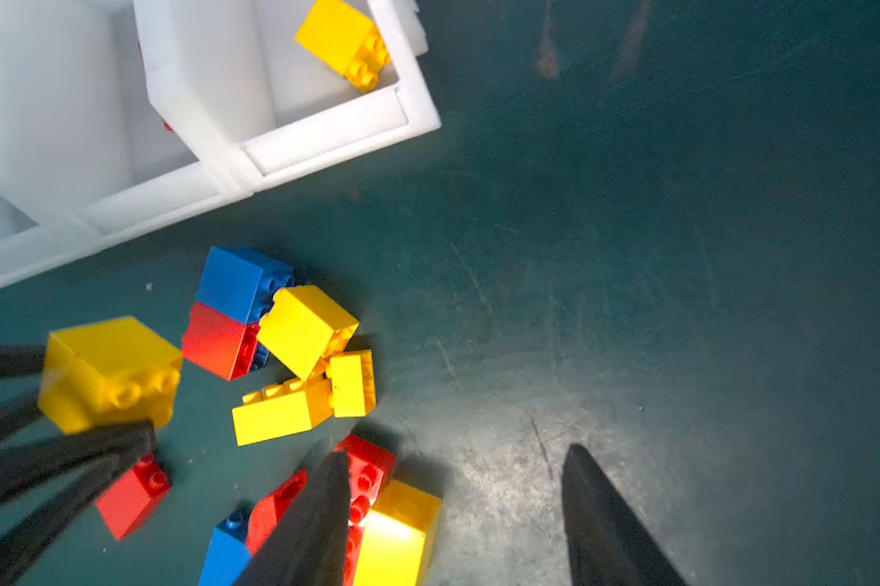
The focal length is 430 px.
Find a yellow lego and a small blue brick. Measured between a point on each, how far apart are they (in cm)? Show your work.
Yellow lego: pixel (339, 34), depth: about 24.2 cm
Small blue brick: pixel (242, 278), depth: about 25.1 cm
Gap across the image: about 14.3 cm
Depth gap = 25.1 - 24.2 = 0.9 cm
Distance = sqrt(gap across the image^2 + depth gap^2) = sqrt(14.3^2 + 0.9^2) = 14.3 cm
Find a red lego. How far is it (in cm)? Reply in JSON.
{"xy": [136, 494], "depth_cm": 27.6}
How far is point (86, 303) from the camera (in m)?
0.317
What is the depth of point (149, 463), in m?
0.287
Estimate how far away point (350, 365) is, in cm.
24.6
